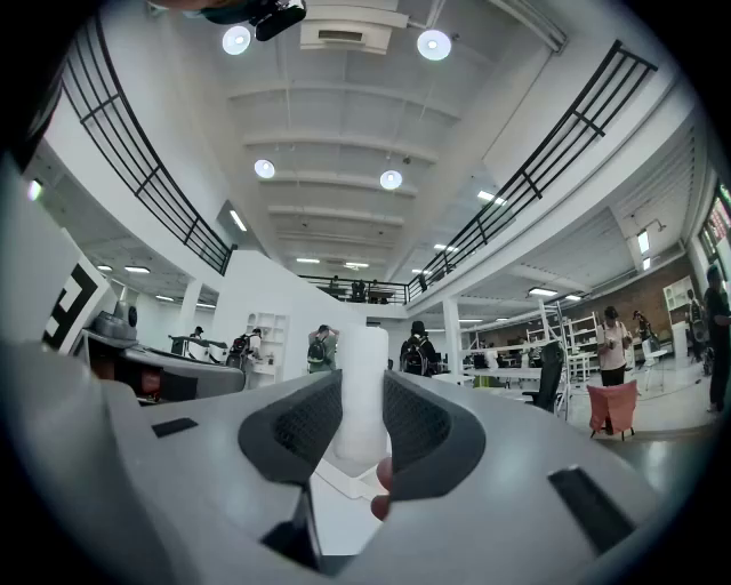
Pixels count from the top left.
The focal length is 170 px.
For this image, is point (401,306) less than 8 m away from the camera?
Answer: yes
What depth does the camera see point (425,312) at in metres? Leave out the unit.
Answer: 5.14
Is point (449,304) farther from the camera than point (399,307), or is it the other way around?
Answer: point (399,307)
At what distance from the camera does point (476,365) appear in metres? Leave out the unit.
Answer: 3.17
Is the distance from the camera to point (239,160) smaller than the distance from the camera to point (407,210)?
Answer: yes
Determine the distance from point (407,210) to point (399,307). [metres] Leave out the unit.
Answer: 3.71
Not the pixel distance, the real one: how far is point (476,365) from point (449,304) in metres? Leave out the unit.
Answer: 1.47
